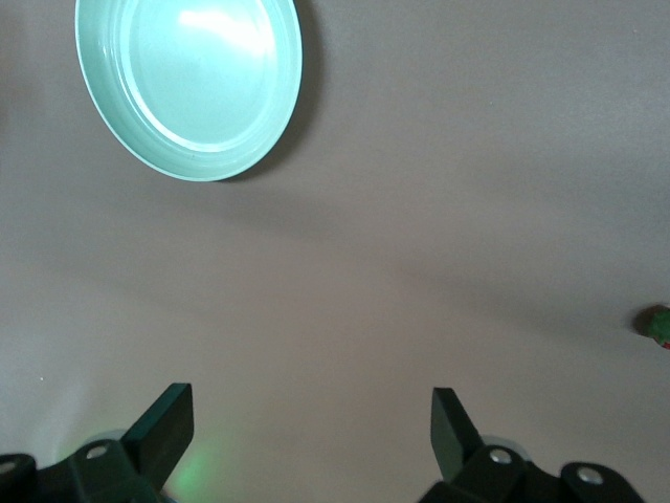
**Question:** what in-plane offset gets the end effector aligned with the mint-green plate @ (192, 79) in the wrist cam view
Reply in plain English.
**Answer:** 11.4 cm left and 19.6 cm up should do it.

**Question:** Along the direction of approach, how far does the mint-green plate lie ahead of the tips? Reply in plain English.
**Answer:** Around 19.5 cm forward.

